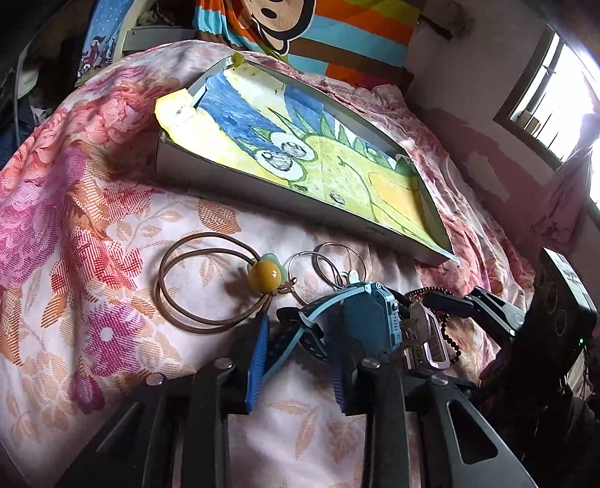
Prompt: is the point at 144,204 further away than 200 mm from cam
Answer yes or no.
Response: No.

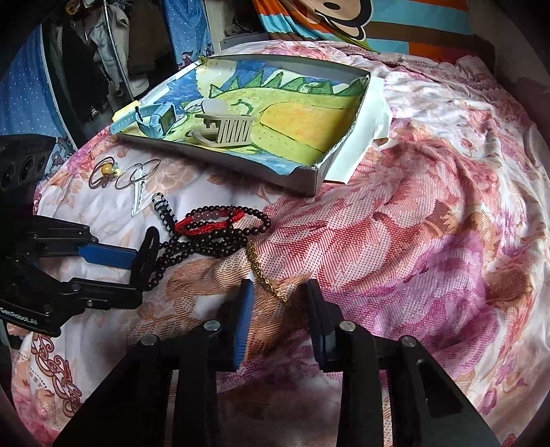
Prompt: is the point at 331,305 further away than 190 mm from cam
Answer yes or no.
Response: No.

